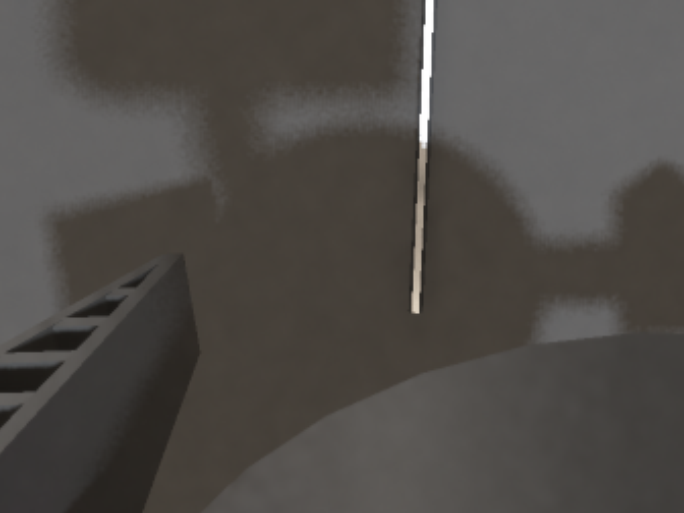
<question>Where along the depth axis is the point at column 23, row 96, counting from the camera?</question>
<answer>Maybe 22.0 cm.</answer>
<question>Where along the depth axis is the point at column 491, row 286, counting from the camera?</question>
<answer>Maybe 21.5 cm.</answer>
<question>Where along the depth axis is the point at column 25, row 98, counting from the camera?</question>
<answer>Maybe 22.0 cm.</answer>
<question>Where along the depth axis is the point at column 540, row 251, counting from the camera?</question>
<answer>Maybe 21.2 cm.</answer>
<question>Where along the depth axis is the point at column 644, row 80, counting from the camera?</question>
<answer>Maybe 20.1 cm.</answer>
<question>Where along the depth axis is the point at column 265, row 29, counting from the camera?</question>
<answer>Maybe 20.9 cm.</answer>
